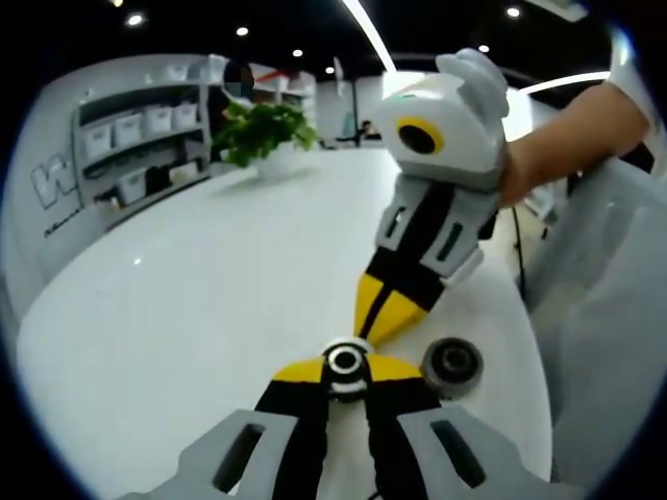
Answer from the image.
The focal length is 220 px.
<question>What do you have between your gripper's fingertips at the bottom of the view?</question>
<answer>A small round metal part</answer>
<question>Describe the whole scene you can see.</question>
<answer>Two grippers with yellow-tipped fingers meet over a glossy white table in a bright room with a dark ceiling and strip lights. A person's arm reaches in from the right to work the second gripper. Behind the table, shelves with white bins stand along the wall on the left.</answer>
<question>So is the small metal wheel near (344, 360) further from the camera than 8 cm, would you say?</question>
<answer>yes</answer>
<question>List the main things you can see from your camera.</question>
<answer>I can see two grippers with yellow tips, round metal parts, a white table, a leafy potted plant, shelves with white bins, ceiling lights and a person's arm.</answer>
